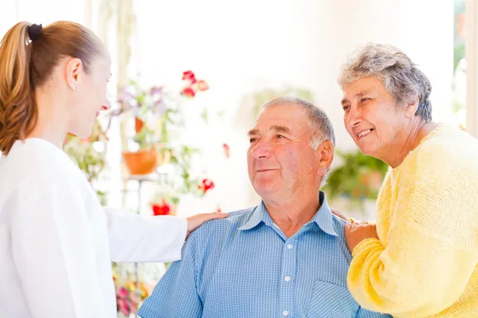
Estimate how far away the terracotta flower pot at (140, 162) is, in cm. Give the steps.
Opposite edges: (123, 159), (158, 159)
Physical span ≈ 19.0 cm
Span in the image = 158 − 123 = 35 px
Focal length ≈ 610 px
Depth = focal length × physical span ÷ span in the image = 610 × 19.0 ÷ 35 = 331.1 cm
